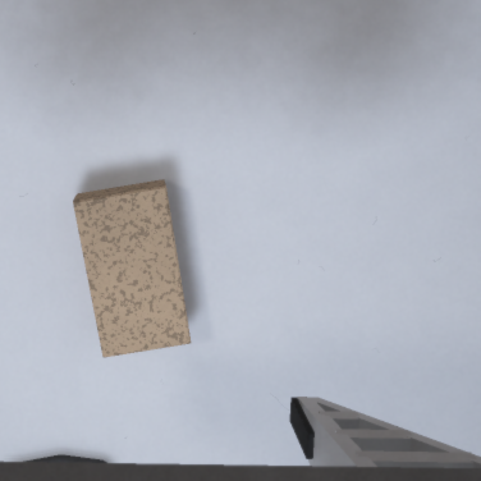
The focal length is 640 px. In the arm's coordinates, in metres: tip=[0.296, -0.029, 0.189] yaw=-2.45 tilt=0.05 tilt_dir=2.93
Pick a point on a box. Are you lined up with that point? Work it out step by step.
Box: at (132, 268)
Going straight down, the gripper lands at: (121, 275)
Gap right in the picture ≈ 0.005 m
Gap up in the picture ≈ 0.003 m
Picture right, in the arm's axes = (cos(yaw), sin(yaw)) = (cos(-2.45), sin(-2.45)) = (-0.770, -0.638)
Picture up, in the arm's axes = (-sin(yaw), cos(yaw)) = (0.638, -0.770)
Move = gap right × picture right + gap up × picture up = 0.005 × (-0.770, -0.638) + 0.003 × (0.638, -0.770) = (-0.002, -0.005) m
Target = tip + move = (0.296, -0.029) + (-0.002, -0.005) = (0.294, -0.034) m
Distance to move = √((-0.002)² + (-0.005)²) = 0.005 m
Lined up (within 0.02 m)? 0.005 < 0.02, so yes
